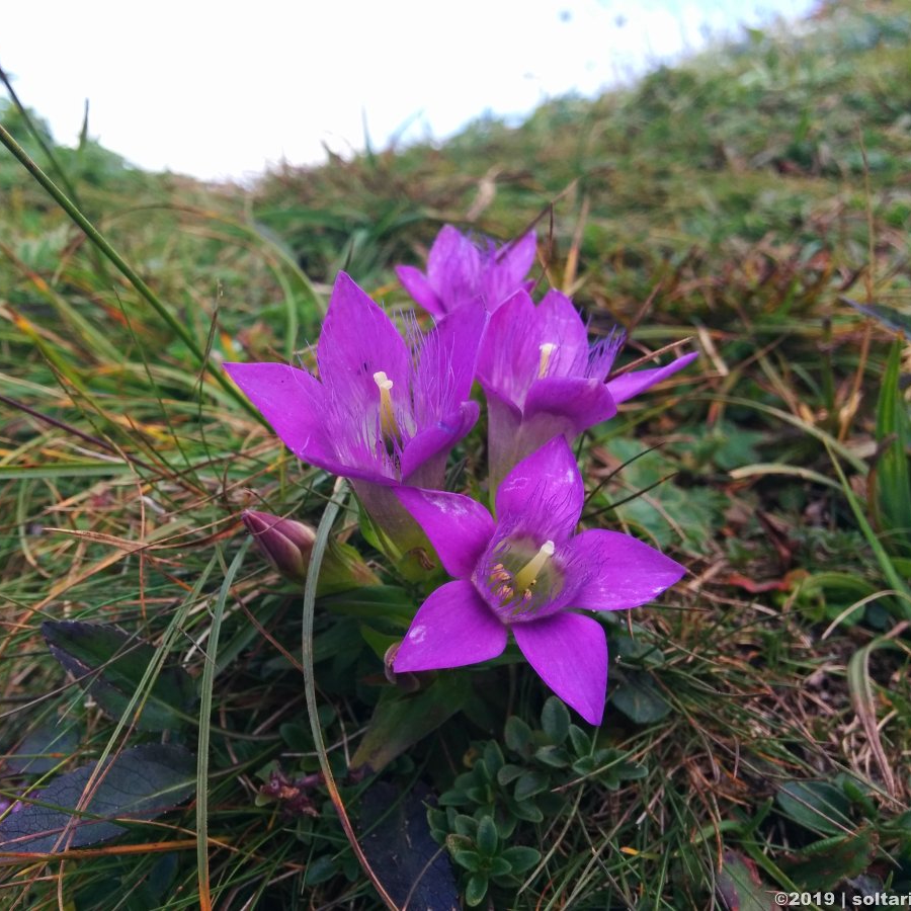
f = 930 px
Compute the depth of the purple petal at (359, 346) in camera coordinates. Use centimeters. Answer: 13 cm
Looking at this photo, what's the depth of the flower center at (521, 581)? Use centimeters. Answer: 12 cm
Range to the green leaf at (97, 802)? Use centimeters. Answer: 13 cm
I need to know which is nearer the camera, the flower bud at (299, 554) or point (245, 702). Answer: the flower bud at (299, 554)
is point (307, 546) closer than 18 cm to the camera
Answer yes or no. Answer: yes
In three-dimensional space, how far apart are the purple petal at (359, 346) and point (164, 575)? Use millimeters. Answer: 57 mm
